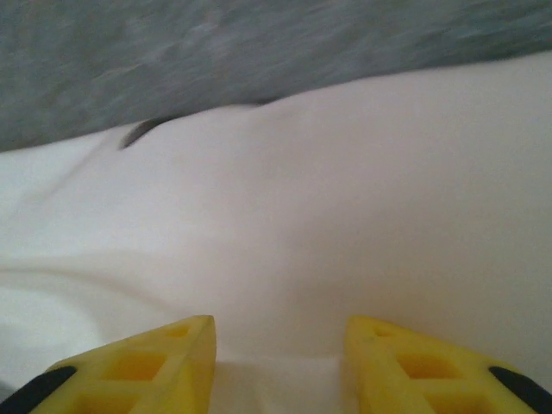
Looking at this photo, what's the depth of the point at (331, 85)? Approx. 9.6 centimetres
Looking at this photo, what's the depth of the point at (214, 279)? Approx. 13.7 centimetres
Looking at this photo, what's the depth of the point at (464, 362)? Approx. 6.5 centimetres
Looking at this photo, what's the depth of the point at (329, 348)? Approx. 11.9 centimetres
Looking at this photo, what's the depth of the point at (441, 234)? Approx. 9.5 centimetres
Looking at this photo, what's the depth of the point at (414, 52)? Approx. 8.4 centimetres
